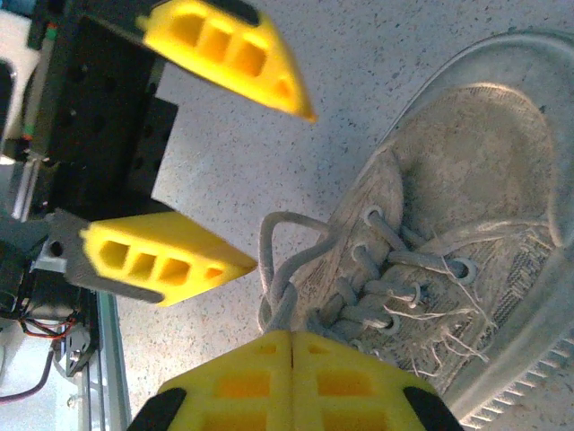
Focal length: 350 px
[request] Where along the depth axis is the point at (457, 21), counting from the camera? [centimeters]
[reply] 19.7
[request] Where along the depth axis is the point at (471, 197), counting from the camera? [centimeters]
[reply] 13.2
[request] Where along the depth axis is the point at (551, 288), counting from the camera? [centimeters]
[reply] 10.2
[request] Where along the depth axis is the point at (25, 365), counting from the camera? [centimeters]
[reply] 54.9
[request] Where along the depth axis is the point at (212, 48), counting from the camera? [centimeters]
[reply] 11.6
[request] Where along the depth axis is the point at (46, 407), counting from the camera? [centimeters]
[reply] 47.1
